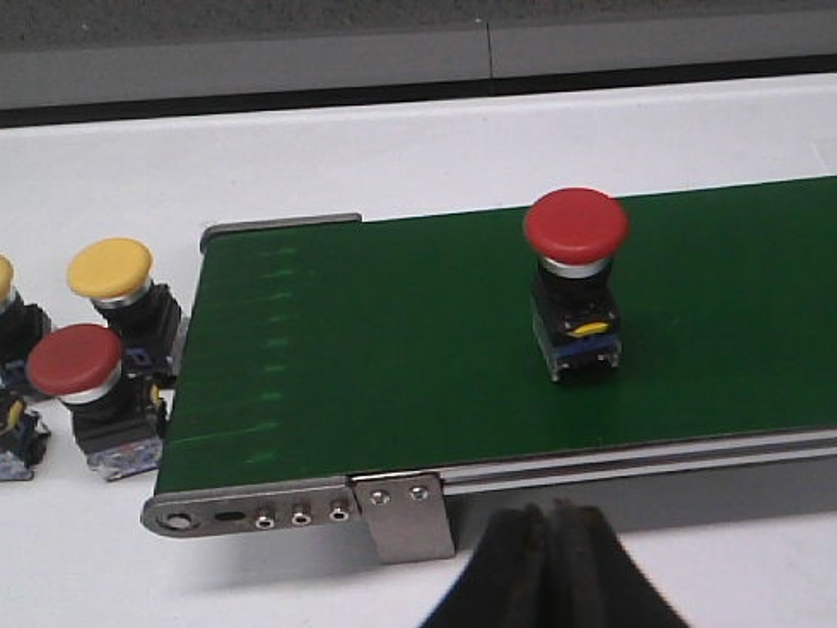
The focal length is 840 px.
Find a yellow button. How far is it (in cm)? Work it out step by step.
Location: (117, 287)
Edges: (67, 269), (151, 269)
Size in the image = 151 - 67 = 84 px
Real size ≈ 3.8 cm
Depth = focal length · real size / size in the image = 840 · 3.8 / 84 = 38.0 cm
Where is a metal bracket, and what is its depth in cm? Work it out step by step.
Location: (410, 517)
Edges: (366, 525), (445, 511)
Size in the image = √((445 - 366)² + (525 - 511)²) = 80 px
Real size ≈ 3.4 cm
Depth = focal length · real size / size in the image = 840 · 3.4 / 80 = 35.7 cm
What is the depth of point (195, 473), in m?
0.33
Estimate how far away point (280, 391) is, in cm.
35.5
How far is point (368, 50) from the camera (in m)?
0.57
